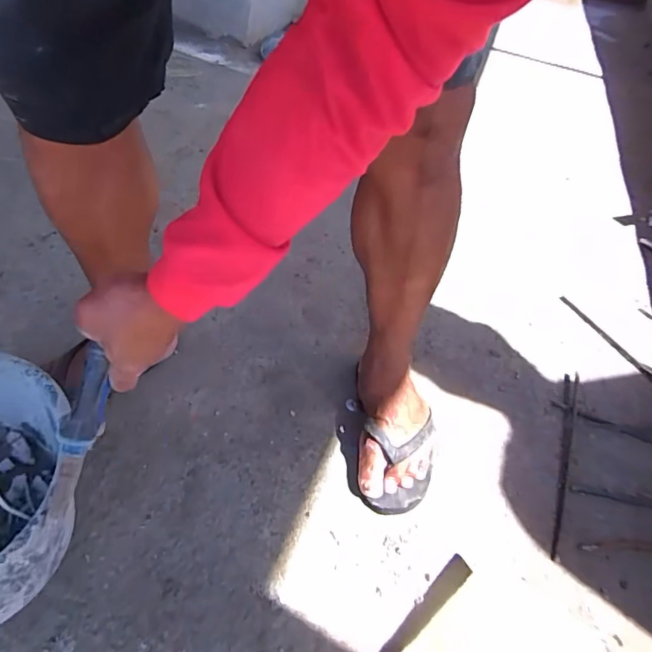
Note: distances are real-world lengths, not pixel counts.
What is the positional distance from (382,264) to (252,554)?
358 mm

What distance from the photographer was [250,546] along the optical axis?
539 millimetres

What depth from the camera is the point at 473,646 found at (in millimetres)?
492

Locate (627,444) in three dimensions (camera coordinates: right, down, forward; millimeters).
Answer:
(456, 180, 756)

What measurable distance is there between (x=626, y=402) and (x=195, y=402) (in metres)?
0.684

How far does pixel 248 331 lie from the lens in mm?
762

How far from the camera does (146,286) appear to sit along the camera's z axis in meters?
0.330

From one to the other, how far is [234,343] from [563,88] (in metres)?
1.826

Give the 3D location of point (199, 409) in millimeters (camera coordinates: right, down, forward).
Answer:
(-179, 116, 648)

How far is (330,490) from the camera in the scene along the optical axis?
1.961 feet

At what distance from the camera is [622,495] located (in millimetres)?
671

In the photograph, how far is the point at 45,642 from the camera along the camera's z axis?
44.5cm

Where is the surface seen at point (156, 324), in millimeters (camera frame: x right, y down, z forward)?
(-128, -1, 344)

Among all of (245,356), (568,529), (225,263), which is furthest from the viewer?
(245,356)

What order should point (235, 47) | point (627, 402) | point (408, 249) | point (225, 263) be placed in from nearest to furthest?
point (225, 263), point (408, 249), point (627, 402), point (235, 47)

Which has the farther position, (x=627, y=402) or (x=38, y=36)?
(x=627, y=402)

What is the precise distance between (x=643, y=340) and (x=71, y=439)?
0.980 m

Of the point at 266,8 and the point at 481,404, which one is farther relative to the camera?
the point at 266,8

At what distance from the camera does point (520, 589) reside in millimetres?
550

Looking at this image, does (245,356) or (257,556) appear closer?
(257,556)

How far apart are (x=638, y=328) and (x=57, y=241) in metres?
1.118

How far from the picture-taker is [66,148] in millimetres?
398

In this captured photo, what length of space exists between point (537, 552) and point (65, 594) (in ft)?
1.750
